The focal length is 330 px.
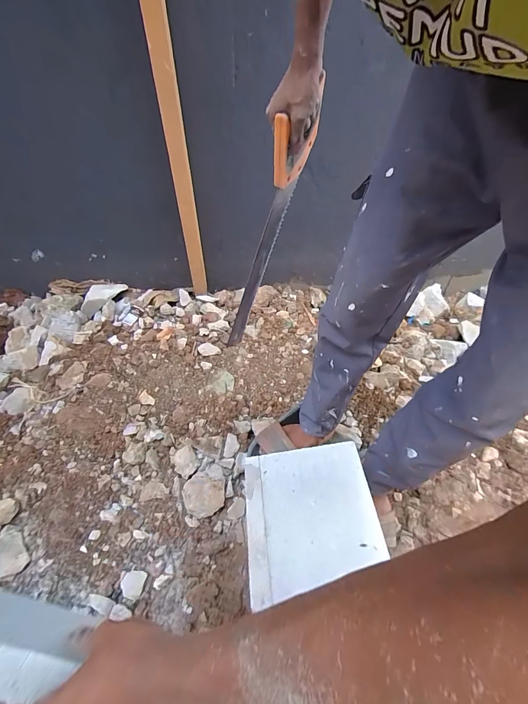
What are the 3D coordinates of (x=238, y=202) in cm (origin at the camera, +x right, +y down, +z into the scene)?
(-8.3, -48.2, 104.7)

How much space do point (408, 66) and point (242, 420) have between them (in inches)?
40.68

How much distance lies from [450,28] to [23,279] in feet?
4.809

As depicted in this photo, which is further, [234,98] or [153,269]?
[153,269]

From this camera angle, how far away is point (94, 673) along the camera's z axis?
22.3cm

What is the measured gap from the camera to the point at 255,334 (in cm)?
110.4

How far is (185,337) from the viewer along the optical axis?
107.6 cm

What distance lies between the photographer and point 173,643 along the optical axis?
21.3 cm

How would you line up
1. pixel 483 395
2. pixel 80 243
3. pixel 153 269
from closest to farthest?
pixel 483 395, pixel 80 243, pixel 153 269

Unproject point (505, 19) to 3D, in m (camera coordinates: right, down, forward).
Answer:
(0.109, -0.151, 0.147)

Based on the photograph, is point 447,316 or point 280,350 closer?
point 280,350

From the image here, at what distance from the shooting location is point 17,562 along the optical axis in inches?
26.93

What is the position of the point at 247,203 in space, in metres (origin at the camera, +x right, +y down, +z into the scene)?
(-0.054, -0.480, 1.048)

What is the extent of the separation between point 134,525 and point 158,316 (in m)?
0.648

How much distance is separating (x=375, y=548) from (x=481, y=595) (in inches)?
16.26

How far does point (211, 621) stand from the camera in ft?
2.153

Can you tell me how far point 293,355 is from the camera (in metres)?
1.046

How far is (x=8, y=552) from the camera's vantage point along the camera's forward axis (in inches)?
27.32

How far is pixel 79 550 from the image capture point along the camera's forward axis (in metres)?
0.718

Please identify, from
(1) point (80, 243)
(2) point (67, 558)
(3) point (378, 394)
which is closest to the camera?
(2) point (67, 558)

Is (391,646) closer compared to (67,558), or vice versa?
(391,646)

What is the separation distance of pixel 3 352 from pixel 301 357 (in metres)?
0.948

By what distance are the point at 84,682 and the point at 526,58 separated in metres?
0.450
